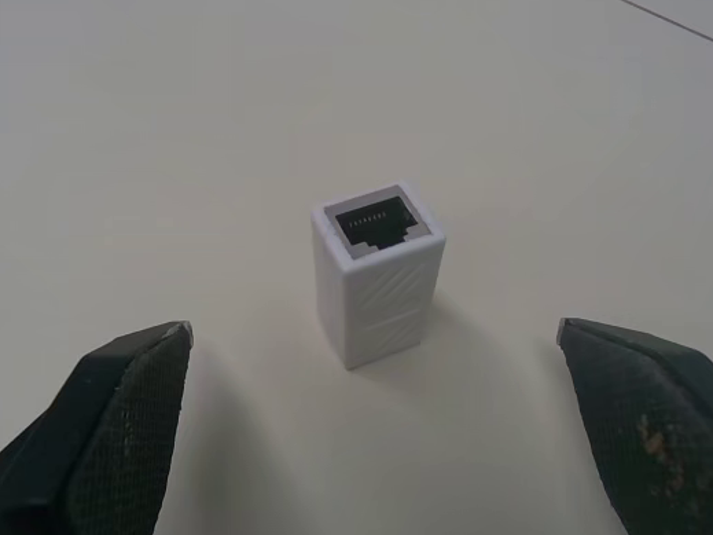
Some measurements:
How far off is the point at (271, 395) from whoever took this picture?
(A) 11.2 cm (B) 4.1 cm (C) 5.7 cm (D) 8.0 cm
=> (A)
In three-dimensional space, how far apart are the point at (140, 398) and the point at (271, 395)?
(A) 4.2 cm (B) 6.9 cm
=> (A)
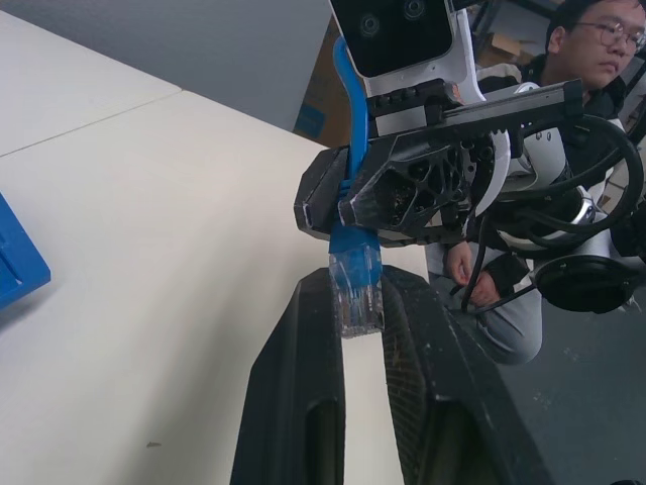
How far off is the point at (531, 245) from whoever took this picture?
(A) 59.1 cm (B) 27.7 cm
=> (B)
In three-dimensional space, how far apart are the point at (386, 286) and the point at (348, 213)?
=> 2.1 cm
